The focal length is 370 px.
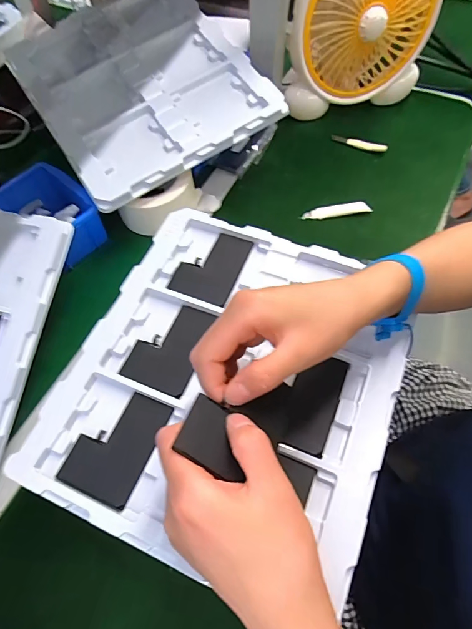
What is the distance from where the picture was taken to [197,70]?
0.533 metres

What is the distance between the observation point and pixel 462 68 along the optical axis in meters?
0.670

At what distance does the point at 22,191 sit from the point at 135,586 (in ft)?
1.670

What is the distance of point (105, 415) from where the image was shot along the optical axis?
0.323 metres

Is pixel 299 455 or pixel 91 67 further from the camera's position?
pixel 91 67

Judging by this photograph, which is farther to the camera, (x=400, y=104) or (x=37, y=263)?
(x=400, y=104)

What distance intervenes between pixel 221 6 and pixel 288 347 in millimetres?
659

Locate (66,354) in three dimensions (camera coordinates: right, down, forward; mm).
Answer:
(-240, 58, 517)

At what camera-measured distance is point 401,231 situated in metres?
0.540

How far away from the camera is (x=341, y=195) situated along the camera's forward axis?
1.781ft

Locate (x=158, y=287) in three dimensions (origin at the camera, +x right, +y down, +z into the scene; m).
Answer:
(-0.079, -0.027, 0.382)

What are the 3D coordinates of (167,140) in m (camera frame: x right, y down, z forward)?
(-0.089, -0.223, 0.492)

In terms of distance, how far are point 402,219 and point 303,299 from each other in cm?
38.2

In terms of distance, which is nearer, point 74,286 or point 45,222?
point 45,222

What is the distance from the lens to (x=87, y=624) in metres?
0.311

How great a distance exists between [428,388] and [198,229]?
1.344 feet

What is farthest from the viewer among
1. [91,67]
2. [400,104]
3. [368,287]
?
[400,104]

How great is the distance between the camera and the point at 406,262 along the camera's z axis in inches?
11.34

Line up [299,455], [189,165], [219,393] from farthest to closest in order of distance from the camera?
1. [189,165]
2. [299,455]
3. [219,393]

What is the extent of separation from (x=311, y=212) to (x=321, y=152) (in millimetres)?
132

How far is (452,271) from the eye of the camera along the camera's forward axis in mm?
319

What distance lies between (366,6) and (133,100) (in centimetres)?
33.7

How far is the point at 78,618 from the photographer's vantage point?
31.3 centimetres
